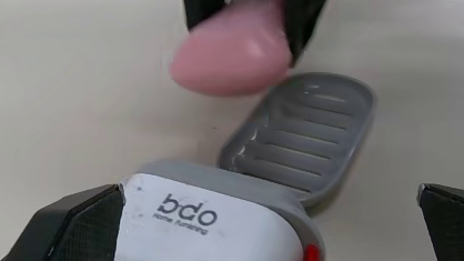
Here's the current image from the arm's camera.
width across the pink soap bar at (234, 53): 4.3 cm
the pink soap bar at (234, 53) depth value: 16.4 cm
